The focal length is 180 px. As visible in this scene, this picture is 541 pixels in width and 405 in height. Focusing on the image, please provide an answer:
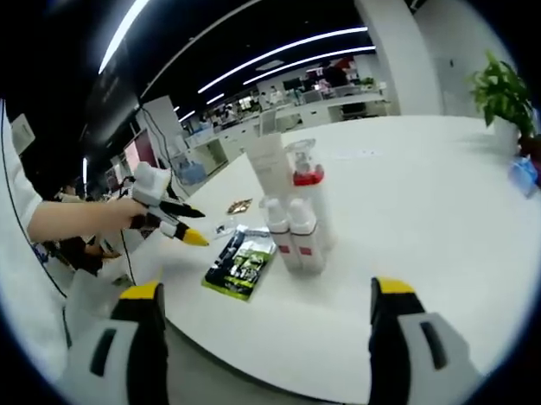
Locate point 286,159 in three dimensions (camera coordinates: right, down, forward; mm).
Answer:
(20, -55, 225)

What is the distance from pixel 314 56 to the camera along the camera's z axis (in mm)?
3810

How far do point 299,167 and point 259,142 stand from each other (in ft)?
0.198

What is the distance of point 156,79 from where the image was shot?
286.1 cm

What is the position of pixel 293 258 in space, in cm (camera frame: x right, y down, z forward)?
(3.2, 7.7, 24.1)

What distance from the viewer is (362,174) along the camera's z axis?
0.411 metres

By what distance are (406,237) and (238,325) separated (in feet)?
0.920

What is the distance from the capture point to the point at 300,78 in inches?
160.25

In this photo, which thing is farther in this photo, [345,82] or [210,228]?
[345,82]

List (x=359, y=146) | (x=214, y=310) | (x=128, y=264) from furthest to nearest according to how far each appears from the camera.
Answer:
(x=359, y=146)
(x=128, y=264)
(x=214, y=310)

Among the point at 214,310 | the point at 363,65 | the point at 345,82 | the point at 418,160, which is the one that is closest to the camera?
the point at 214,310

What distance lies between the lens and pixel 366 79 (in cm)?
369.8

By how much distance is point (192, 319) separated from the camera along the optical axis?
228 millimetres

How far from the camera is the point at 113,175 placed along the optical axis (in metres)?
1.164

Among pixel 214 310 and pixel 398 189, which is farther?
pixel 398 189

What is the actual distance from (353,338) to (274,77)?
580.6cm

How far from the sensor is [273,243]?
0.322 meters

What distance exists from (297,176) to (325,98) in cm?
412.3

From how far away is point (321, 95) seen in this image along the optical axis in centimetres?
340.2

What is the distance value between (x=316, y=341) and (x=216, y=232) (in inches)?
13.23

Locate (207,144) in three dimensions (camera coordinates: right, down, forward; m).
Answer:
(-1.369, -1.272, 3.672)

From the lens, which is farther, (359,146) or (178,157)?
(178,157)

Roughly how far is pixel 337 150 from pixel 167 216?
56.5 centimetres
